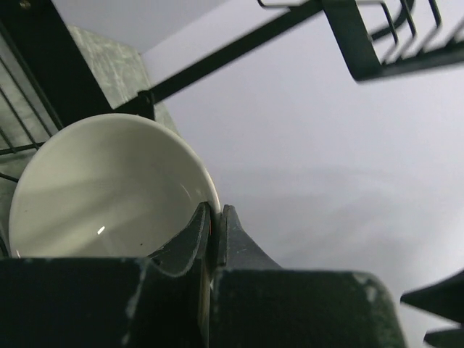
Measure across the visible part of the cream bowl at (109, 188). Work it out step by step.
Actual size: about 9.0 cm
Opposite edges: (17, 186), (213, 184)
Size in pixels = sqrt((213 - 17)^2 + (186 - 184)^2) = 196 px
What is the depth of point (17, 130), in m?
0.21
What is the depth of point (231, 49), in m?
0.19
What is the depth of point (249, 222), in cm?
57.9
